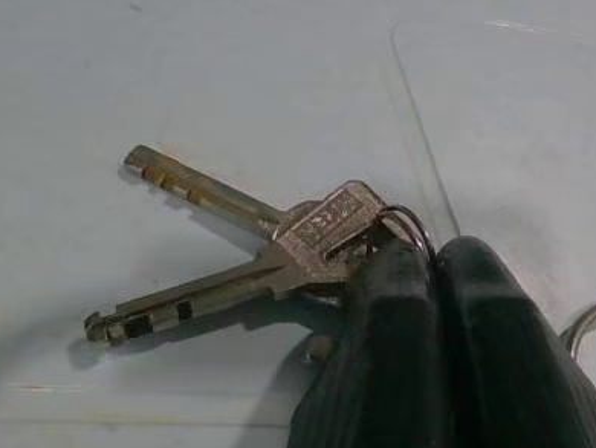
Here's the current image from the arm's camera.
Checking: how far is the spot at pixel 51,100 from my camera right now? Roughly is fine. Spell it out. Twelve centimetres
Distance from camera: which is greater, the spot at pixel 213,2 or the spot at pixel 408,211? The spot at pixel 213,2
Kindly provide the distance between the spot at pixel 213,289 and the spot at pixel 277,138. Roughly is fine. Spell it out. Four centimetres
